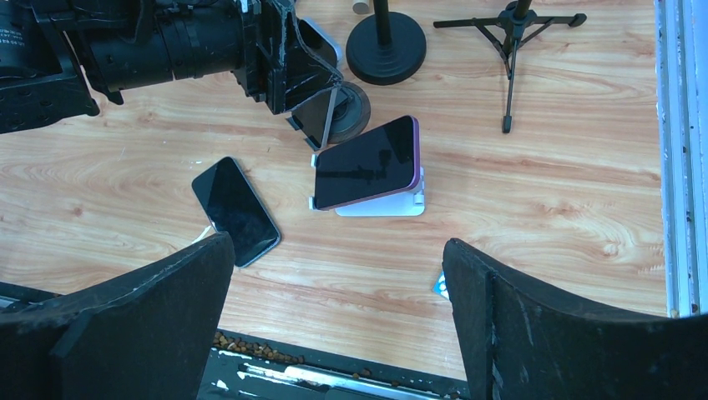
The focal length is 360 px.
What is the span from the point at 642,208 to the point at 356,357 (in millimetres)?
363

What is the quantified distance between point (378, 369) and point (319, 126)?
294 mm

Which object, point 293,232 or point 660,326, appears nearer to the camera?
point 660,326

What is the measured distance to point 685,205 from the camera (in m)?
0.392

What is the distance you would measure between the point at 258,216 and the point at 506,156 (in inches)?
12.62

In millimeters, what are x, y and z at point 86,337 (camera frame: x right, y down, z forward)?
(-50, 27, 68)

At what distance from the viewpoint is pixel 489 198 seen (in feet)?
1.408

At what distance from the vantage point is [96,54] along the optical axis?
0.246 m

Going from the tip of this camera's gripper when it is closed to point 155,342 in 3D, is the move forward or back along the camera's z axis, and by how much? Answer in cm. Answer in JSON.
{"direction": "back", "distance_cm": 5.8}

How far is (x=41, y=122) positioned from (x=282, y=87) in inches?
6.85

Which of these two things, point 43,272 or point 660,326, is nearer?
point 660,326

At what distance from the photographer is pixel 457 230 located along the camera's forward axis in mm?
425

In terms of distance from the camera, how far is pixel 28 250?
1.701 feet

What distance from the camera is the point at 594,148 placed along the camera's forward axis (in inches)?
16.71

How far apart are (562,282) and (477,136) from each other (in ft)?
0.643

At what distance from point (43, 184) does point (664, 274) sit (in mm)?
830

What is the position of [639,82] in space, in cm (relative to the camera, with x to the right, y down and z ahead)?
(35.7, -14.2, 43.7)

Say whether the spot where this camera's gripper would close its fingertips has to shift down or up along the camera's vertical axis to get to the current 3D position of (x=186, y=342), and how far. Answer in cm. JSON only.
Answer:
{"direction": "down", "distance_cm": 2.6}

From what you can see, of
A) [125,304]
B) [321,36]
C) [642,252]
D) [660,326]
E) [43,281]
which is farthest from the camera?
[43,281]

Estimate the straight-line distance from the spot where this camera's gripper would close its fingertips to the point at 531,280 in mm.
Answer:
77

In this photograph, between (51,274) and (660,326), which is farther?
(51,274)

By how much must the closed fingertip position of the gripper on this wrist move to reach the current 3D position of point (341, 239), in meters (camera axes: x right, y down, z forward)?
(-0.006, 0.034, 0.296)

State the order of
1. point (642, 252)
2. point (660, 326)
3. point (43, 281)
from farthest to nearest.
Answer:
1. point (43, 281)
2. point (642, 252)
3. point (660, 326)

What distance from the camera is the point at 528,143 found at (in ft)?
1.441

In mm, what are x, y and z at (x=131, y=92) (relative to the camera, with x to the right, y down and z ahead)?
(-348, -167, 565)

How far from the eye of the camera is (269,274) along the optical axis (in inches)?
17.67

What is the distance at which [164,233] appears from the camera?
488 millimetres
